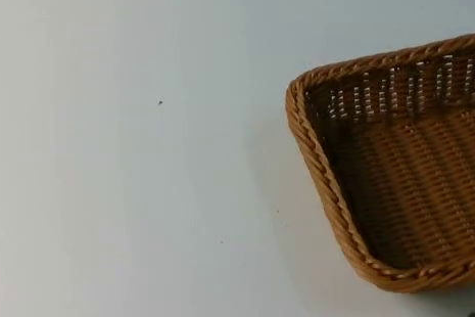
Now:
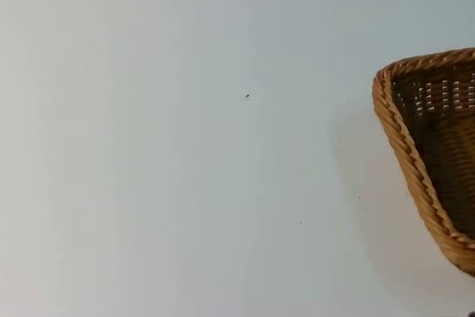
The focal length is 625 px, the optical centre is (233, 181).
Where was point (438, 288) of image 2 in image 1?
[356, 305]
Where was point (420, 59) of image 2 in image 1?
[331, 68]
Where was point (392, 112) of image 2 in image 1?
[306, 129]
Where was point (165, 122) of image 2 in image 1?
[72, 136]
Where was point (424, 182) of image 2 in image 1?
[339, 204]
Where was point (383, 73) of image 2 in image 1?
[295, 84]
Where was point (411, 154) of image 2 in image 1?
[325, 175]
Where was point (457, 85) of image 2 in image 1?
[368, 91]
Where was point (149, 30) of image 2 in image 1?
[48, 29]
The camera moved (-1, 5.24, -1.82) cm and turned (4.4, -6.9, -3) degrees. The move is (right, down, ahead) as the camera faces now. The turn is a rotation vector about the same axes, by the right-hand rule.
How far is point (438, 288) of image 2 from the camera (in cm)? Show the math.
Match in image 1: (356, 305)
Lens distortion: small
Corrected for the turn = (356, 305) rotated by (-4.4, 6.9, 3) degrees = (431, 369)
Parallax in y = 369 - 288 = 81 px
Pixels from centre = 369 - 181 = 188 px
Depth = (focal length * move down - pixels from centre * move ahead) / parallax = (625 * 5.24 - 188 * (-1.82)) / 81 = (3275 - (-342.16)) / 81 = 3617.16 / 81 = 44.7 cm
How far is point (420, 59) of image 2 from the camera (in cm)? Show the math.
Match in image 1: (331, 68)
Lens distortion: small
Corrected for the turn = (331, 68) rotated by (-4.4, 6.9, 3) degrees = (413, 122)
Parallax in y = 122 - 59 = 63 px
Pixels from centre = 122 - 181 = -59 px
Depth = (focal length * move down - pixels from centre * move ahead) / parallax = (625 * 5.24 - (-59) * (-1.82)) / 63 = (3275 - 107.38) / 63 = 3167.62 / 63 = 50.3 cm
